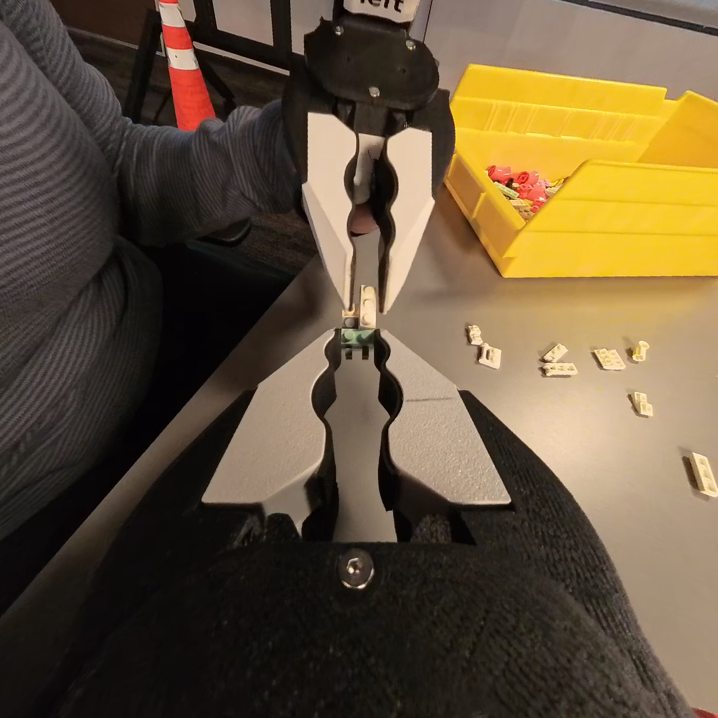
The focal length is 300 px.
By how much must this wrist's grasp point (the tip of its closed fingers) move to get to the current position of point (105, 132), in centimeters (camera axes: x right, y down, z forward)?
(-22.3, -18.5, 11.2)

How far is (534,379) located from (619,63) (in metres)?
2.934

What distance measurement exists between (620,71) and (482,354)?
116.04 inches

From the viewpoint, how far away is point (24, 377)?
0.559 feet

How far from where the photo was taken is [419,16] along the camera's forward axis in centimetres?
190.7

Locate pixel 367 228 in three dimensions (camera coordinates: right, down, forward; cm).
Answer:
(0.6, -9.8, 22.6)

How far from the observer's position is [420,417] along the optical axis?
8.5 centimetres

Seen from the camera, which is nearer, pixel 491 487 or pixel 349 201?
pixel 491 487

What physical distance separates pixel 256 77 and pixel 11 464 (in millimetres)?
3397

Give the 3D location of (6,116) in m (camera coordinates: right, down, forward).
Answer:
(-0.167, -0.114, 0.142)

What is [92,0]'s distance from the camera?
2.237 meters

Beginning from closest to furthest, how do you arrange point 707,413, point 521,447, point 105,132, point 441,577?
point 441,577
point 521,447
point 707,413
point 105,132

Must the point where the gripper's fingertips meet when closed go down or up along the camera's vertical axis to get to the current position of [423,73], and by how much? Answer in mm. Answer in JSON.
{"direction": "up", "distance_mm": 142}

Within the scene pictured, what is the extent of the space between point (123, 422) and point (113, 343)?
0.063 meters

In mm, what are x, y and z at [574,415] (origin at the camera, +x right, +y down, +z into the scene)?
(143, 37, 199)

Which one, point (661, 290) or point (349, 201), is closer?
point (349, 201)

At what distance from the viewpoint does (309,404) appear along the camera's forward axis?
90 millimetres

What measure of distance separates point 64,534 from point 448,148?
1.147 feet

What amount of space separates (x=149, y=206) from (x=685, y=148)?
0.594m

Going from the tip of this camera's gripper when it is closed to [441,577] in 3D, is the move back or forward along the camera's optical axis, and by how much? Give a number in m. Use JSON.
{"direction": "back", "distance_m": 0.104}

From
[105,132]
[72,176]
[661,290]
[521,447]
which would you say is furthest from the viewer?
[661,290]

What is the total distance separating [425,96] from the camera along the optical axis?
16.2cm

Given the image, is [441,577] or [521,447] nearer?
[441,577]

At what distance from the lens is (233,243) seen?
15.85 inches

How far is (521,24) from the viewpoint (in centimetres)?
191.4

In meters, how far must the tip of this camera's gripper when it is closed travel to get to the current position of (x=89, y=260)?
0.184

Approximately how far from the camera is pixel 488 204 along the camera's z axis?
257mm
